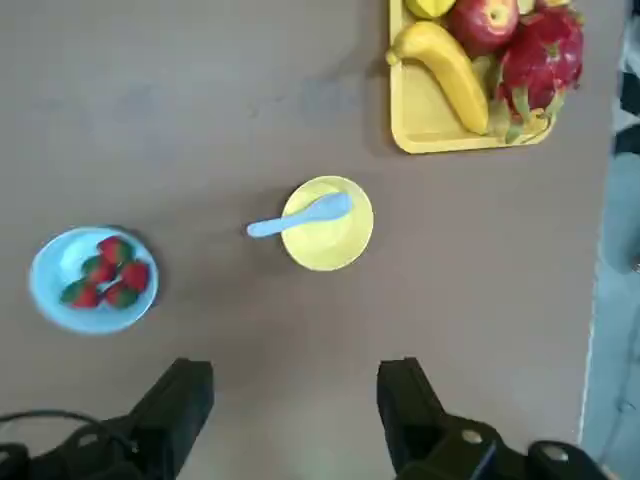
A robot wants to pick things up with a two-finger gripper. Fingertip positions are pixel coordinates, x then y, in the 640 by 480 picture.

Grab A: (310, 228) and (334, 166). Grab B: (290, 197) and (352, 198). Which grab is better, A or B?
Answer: A

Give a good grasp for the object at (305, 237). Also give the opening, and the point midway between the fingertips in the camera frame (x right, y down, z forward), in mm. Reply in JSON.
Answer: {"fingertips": [[299, 172], [327, 225]], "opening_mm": 80, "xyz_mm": [-12, -57, 500]}

